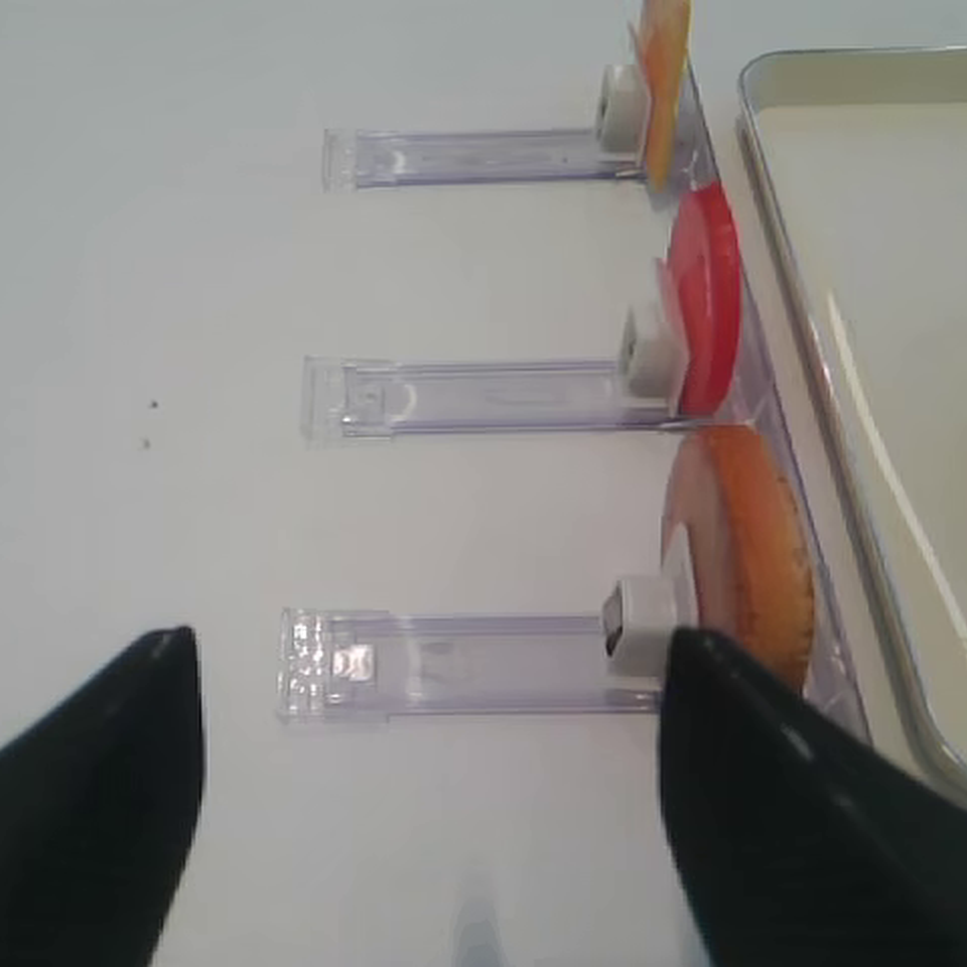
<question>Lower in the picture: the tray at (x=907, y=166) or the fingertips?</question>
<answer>The fingertips.</answer>
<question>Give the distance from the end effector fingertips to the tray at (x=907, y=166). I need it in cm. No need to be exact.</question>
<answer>Approximately 44 cm.</answer>
